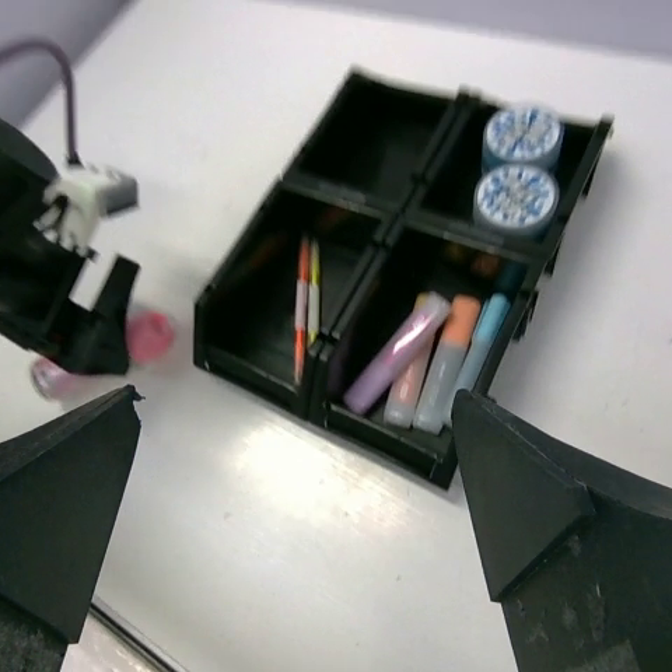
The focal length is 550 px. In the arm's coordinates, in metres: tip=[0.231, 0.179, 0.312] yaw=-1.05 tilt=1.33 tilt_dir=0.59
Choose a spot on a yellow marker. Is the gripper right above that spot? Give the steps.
Yellow marker: pixel (312, 248)
Spot straight below the gripper: (409, 526)
Error right in the picture: about -0.074 m
Error up in the picture: about 0.256 m
Picture right, in the arm's axes = (cos(yaw), sin(yaw)) = (cos(-1.05), sin(-1.05)) = (0.498, -0.867)
Picture up, in the arm's axes = (-sin(yaw), cos(yaw)) = (0.867, 0.498)
Move = error right * picture right + error up * picture up = -0.074 * (0.498, -0.867) + 0.256 * (0.867, 0.498) = (0.185, 0.192) m
New position = tip + move = (0.231, 0.179) + (0.185, 0.192) = (0.416, 0.371) m
Length of the move = sqrt(0.185^2 + 0.192^2) = 0.267 m
Lined up (within 0.02 m)? 0.267 >= 0.02, so no
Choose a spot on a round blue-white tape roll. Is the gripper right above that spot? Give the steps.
Round blue-white tape roll: pixel (515, 196)
Spot straight below the gripper: (409, 526)
Error right in the picture: about 0.107 m
Error up in the picture: about 0.237 m
Picture right, in the arm's axes = (cos(yaw), sin(yaw)) = (cos(-1.05), sin(-1.05)) = (0.498, -0.867)
Picture up, in the arm's axes = (-sin(yaw), cos(yaw)) = (0.867, 0.498)
Move = error right * picture right + error up * picture up = 0.107 * (0.498, -0.867) + 0.237 * (0.867, 0.498) = (0.259, 0.025) m
New position = tip + move = (0.231, 0.179) + (0.259, 0.025) = (0.490, 0.204) m
Length of the move = sqrt(0.259^2 + 0.025^2) = 0.260 m
Lined up (within 0.02 m)? 0.260 >= 0.02, so no
